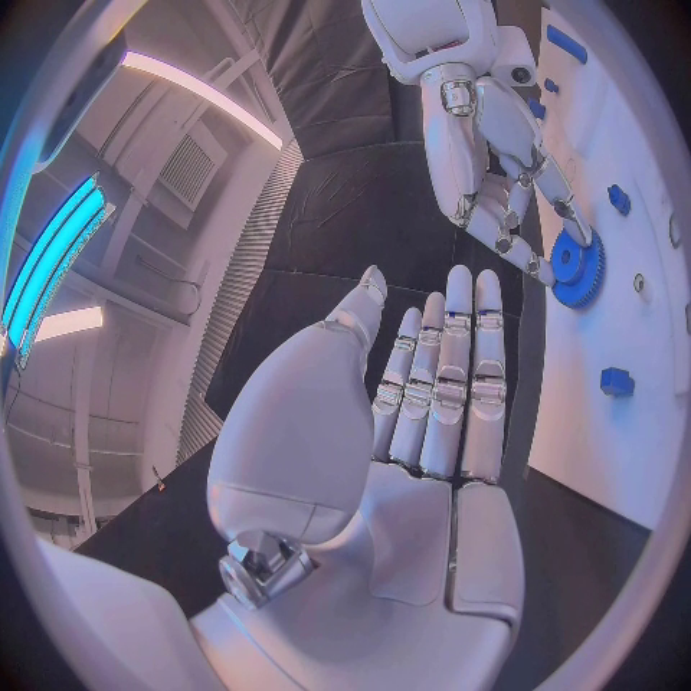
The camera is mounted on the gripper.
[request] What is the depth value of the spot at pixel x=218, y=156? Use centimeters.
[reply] 134 centimeters
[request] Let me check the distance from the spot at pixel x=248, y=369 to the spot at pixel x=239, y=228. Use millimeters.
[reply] 1157 millimeters
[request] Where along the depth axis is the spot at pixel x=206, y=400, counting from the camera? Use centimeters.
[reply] 100 centimeters
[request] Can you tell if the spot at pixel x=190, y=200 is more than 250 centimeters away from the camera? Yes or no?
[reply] no
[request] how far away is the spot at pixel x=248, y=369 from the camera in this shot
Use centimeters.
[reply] 94 centimeters
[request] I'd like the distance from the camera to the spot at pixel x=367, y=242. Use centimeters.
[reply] 85 centimeters
